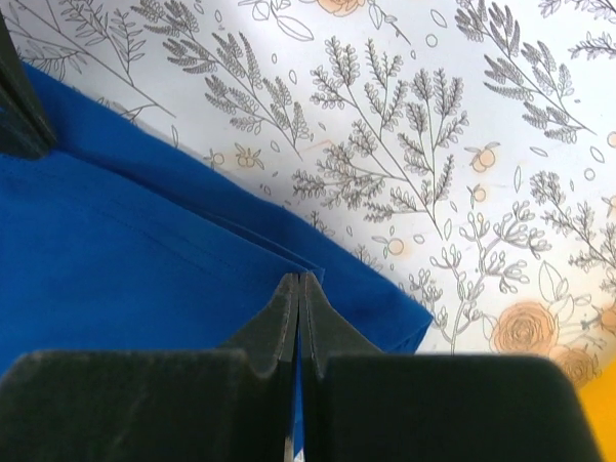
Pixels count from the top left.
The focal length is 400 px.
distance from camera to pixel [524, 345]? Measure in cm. 24 cm
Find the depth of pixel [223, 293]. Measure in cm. 20 cm
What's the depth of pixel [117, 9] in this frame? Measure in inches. 8 in
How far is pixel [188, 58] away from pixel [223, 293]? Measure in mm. 121 mm
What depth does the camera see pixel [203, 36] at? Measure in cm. 20 cm
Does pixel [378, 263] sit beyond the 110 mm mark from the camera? yep
